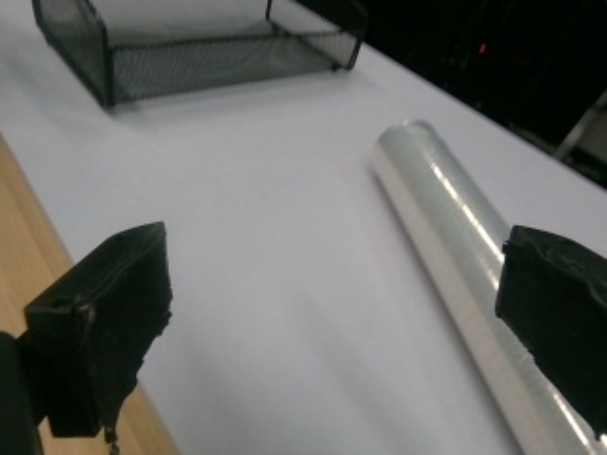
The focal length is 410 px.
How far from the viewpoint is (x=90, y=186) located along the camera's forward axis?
0.277 meters

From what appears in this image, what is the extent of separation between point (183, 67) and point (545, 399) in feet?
1.174

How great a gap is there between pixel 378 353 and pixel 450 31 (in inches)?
77.54

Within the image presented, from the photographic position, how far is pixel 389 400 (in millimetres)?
222

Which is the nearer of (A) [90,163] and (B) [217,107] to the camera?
(A) [90,163]

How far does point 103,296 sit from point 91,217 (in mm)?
224

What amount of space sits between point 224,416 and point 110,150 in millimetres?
218

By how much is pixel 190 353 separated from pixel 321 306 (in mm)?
84

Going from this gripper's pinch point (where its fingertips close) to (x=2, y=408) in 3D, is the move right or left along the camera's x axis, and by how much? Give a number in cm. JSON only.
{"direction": "left", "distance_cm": 4.1}

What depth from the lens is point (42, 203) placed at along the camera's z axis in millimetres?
255

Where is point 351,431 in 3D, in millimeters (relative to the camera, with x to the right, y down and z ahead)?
(24, 102, 205)

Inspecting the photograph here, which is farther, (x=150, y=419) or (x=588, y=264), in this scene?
(x=150, y=419)

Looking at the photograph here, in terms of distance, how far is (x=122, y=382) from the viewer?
69mm

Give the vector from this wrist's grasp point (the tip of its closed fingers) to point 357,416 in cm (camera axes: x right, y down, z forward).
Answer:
(2.2, 8.8, 9.8)

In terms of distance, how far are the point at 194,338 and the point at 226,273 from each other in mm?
48

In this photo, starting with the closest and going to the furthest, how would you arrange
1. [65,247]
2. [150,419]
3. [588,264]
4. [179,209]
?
[588,264]
[150,419]
[65,247]
[179,209]

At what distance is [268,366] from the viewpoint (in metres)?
0.218

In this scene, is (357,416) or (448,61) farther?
(448,61)

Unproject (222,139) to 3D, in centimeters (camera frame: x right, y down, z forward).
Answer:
(-7.0, -7.7, 35.6)

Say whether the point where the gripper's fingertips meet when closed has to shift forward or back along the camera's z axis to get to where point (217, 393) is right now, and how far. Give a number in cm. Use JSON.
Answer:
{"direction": "forward", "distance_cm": 8.8}

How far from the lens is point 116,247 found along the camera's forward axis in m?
0.077

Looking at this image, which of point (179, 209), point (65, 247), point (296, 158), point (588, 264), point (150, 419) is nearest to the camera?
point (588, 264)

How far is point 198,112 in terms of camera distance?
0.377 meters

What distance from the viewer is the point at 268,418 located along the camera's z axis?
0.198 m

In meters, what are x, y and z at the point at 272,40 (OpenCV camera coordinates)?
(-0.032, -0.188, 0.413)

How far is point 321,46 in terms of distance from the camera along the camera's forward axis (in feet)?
1.534

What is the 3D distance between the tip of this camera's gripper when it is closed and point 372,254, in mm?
193
